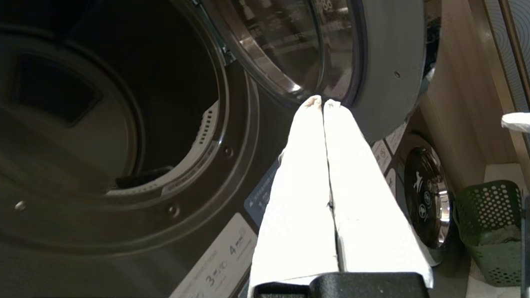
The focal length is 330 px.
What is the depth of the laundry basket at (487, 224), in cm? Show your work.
Physical span: about 45.2 cm
Edge pixels: (487, 182), (487, 281)
Span in pixels = 281 - 182 = 99 px
Distance = focal length * physical span / span in pixels = 330 * 45.2 / 99 = 150.7 cm
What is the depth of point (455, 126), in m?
1.640
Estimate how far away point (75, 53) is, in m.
0.499
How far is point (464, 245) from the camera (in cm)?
154.2
